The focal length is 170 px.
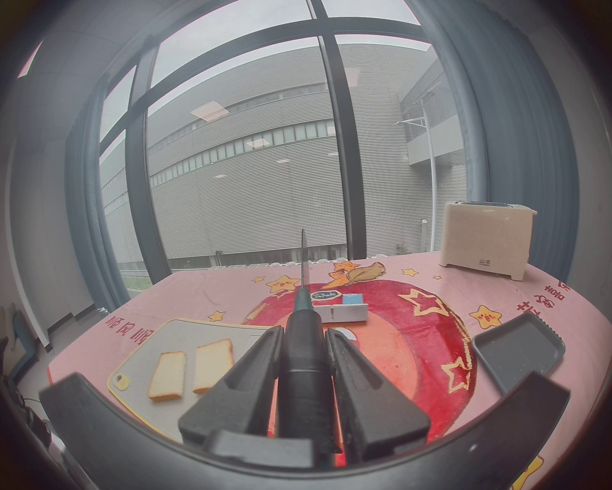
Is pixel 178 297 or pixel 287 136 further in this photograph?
pixel 287 136

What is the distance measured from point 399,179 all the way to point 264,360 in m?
0.88

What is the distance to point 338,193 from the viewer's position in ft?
2.69

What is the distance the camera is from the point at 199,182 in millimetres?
892

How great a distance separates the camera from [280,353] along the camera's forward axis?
0.07 metres

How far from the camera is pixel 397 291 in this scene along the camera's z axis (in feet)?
0.99

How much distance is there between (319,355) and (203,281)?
506 millimetres

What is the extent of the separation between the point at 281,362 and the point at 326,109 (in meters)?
0.99

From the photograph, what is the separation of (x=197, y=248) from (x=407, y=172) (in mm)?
1345

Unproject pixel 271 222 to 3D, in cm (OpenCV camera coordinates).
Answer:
(-19.1, -12.6, 91.1)

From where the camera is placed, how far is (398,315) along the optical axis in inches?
9.37

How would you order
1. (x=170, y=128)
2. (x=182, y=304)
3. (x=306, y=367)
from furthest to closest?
(x=170, y=128) > (x=182, y=304) > (x=306, y=367)

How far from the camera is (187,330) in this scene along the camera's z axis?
246mm

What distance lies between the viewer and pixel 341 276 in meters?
0.40

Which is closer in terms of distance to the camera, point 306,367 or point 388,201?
point 306,367

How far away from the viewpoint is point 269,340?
7.1 centimetres

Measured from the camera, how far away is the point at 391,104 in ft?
1.96

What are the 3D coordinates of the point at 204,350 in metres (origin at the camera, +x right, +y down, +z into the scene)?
(-0.150, 0.155, 0.199)

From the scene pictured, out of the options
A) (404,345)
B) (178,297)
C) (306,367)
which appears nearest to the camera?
(306,367)

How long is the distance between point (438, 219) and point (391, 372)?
2.884ft

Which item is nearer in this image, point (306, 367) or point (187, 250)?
point (306, 367)

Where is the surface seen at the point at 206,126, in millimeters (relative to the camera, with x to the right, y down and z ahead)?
(-603, -725, 779)

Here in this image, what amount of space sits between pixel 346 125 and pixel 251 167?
528 millimetres
